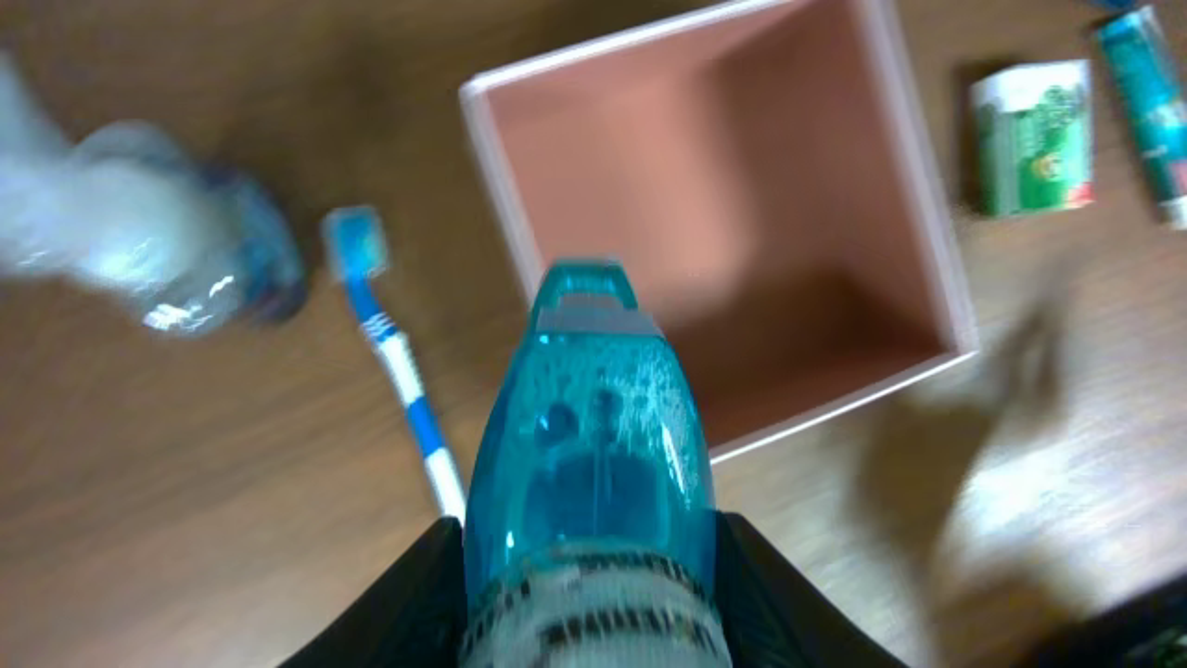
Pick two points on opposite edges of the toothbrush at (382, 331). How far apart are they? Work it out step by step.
Physical span ~ 16.1 cm
Opposite edges: (344, 209), (430, 485)
Span in pixels = sqrt((430 - 344)**2 + (485 - 209)**2) = 289 px
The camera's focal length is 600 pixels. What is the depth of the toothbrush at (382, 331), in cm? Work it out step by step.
Depth = focal length * physical span / span in pixels = 600 * 16.1 / 289 = 33.4 cm
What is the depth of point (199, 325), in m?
0.23
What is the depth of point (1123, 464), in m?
0.42
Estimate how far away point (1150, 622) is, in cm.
43.8
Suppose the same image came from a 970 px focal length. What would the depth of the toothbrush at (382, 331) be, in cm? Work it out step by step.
Depth = focal length * physical span / span in pixels = 970 * 16.1 / 289 = 54.0 cm
